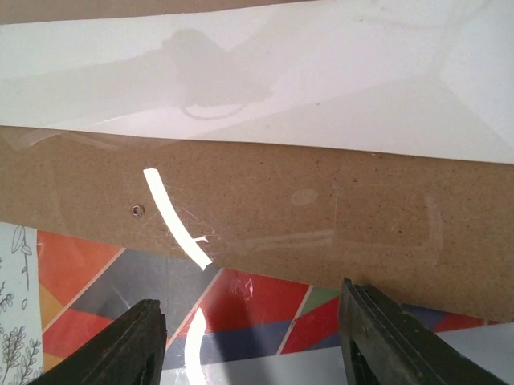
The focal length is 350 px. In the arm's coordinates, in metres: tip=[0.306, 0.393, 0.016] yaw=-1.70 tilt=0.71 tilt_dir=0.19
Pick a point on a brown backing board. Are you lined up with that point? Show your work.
Brown backing board: at (309, 214)
Spot straight below the gripper: (261, 314)
Error right in the image ≈ 0.015 m
Error up in the image ≈ 0.029 m
Image right, in the arm's axes = (cos(yaw), sin(yaw)) = (cos(-1.70), sin(-1.70)) = (-0.129, -0.992)
Image up, in the arm's axes = (-sin(yaw), cos(yaw)) = (0.992, -0.129)
Move = error right × image right + error up × image up = 0.015 × (-0.129, -0.992) + 0.029 × (0.992, -0.129) = (0.027, -0.019) m
Goal = tip + move = (0.306, 0.393) + (0.027, -0.019) = (0.333, 0.374) m
Length of the move = √(0.027² + (-0.019)²) = 0.033 m
Lined up (within 0.02 m)? 0.033 ≥ 0.02, so no
